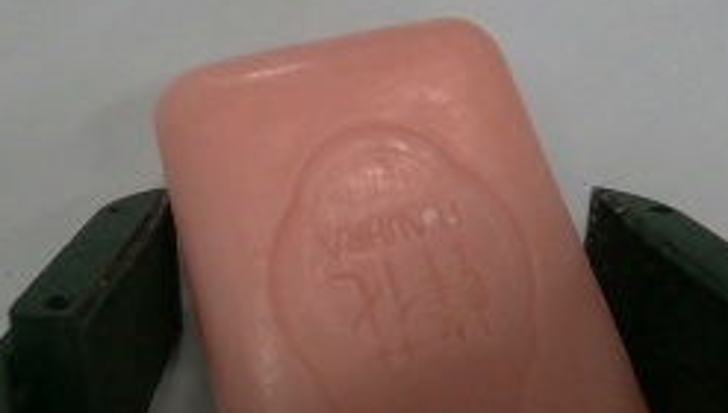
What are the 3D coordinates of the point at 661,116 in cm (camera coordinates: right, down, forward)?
(5.6, -1.7, 12.6)

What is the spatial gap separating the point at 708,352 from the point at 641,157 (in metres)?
0.059

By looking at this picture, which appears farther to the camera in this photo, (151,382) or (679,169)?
(679,169)

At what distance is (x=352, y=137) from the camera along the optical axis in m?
0.087

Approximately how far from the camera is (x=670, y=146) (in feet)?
0.408

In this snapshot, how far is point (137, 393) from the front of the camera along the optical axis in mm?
76

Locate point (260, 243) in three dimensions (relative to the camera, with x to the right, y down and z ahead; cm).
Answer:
(-1.3, 0.5, 8.1)

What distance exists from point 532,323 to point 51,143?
0.085 meters

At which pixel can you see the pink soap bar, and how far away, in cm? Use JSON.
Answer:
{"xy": [417, 284], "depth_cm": 8.1}

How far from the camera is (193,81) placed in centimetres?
8.8

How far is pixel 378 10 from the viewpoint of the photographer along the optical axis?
125mm

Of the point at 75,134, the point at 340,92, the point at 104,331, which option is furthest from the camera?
the point at 75,134

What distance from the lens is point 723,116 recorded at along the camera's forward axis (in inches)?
5.03

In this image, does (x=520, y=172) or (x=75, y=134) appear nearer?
(x=520, y=172)

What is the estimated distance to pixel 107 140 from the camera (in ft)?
0.363

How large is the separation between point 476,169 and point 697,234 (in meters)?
0.028

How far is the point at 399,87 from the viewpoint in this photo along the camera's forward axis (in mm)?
90
